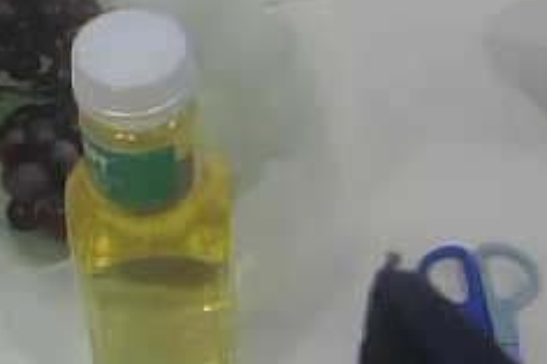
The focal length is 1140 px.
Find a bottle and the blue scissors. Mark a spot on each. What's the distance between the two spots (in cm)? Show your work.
Bottle: pixel (147, 193), depth ≈ 38.7 cm
Blue scissors: pixel (492, 309), depth ≈ 51.5 cm
Gap in the image plane ≈ 17.1 cm
Depth gap = 51.5 - 38.7 = 12.8 cm
Straight-line distance = √(gap in the image plane² + depth gap²) = √(17.1² + 12.8²) = 21.4 cm
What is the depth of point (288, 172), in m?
0.58
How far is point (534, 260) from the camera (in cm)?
53.4
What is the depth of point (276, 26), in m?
0.59
